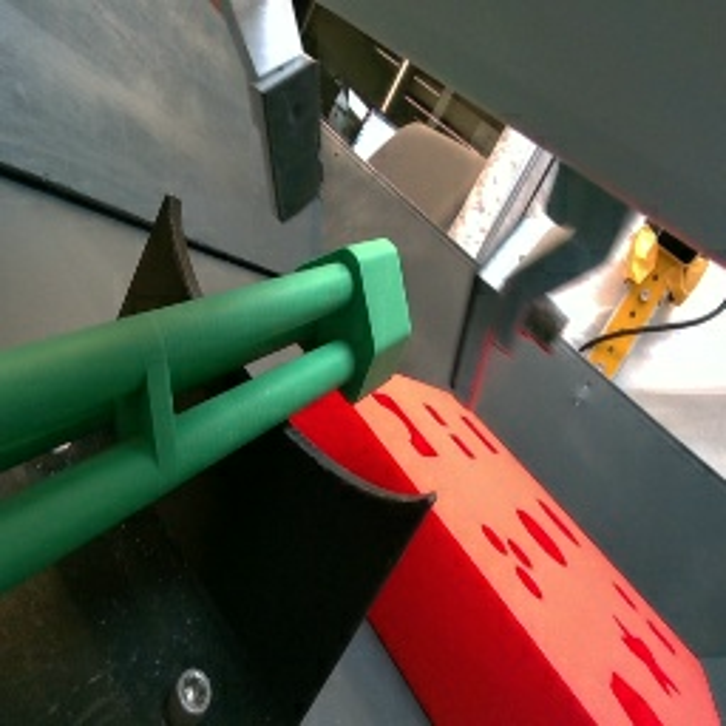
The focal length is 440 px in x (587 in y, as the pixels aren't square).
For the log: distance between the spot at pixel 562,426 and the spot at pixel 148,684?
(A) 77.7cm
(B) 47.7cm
(B) 47.7cm
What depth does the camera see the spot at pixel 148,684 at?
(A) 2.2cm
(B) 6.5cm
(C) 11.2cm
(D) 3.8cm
(C) 11.2cm
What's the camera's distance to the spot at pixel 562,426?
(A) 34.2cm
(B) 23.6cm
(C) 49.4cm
(C) 49.4cm
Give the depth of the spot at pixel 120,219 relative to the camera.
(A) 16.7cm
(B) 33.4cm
(B) 33.4cm
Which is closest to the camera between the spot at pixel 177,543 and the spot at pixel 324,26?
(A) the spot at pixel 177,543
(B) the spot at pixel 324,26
(A) the spot at pixel 177,543
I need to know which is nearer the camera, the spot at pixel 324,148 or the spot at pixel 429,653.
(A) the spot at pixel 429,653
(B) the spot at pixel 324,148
(A) the spot at pixel 429,653
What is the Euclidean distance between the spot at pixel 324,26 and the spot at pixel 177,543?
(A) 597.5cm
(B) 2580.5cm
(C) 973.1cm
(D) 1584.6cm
(A) 597.5cm
